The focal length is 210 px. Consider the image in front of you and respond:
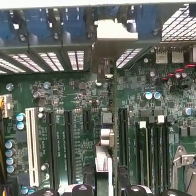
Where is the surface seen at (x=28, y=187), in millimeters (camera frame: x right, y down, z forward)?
(-79, 101, 225)

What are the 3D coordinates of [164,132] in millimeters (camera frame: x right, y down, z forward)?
(76, 40, 237)

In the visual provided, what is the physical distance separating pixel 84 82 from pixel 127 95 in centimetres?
5.1

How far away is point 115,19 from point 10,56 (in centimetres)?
7.7

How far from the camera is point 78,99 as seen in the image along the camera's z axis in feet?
0.77

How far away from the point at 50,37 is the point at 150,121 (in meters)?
0.14

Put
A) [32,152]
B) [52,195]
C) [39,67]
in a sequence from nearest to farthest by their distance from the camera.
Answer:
[52,195], [39,67], [32,152]

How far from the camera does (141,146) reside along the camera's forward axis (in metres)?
0.23

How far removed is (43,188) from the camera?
0.748 feet

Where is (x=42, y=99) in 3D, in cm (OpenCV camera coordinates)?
(-6.3, 0.2, 23.2)

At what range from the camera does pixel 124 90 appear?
24.0 centimetres

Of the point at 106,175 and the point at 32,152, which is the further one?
the point at 32,152

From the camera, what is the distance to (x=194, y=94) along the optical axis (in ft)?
0.80

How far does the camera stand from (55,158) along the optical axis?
0.752 ft

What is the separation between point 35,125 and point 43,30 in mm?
127

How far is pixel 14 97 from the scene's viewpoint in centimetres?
23.1

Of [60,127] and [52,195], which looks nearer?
[52,195]

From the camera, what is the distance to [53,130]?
0.748 feet

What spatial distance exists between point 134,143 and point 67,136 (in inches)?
3.04

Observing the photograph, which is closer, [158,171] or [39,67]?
[39,67]

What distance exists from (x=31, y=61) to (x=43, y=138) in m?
0.10

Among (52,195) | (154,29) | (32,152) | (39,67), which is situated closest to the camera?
(52,195)

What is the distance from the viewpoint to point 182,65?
0.785 ft
